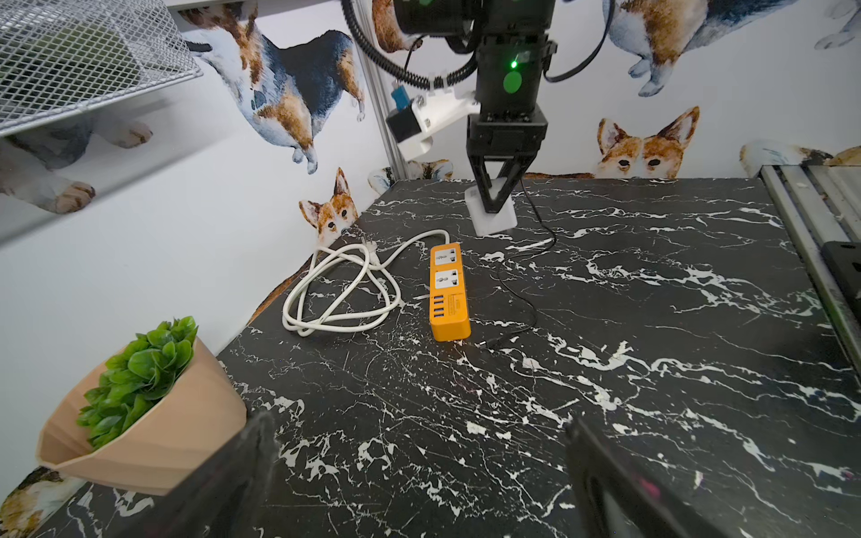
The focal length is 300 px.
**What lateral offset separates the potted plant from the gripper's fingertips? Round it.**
9in left

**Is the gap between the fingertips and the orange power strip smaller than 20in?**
yep

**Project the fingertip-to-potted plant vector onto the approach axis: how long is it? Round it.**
5in

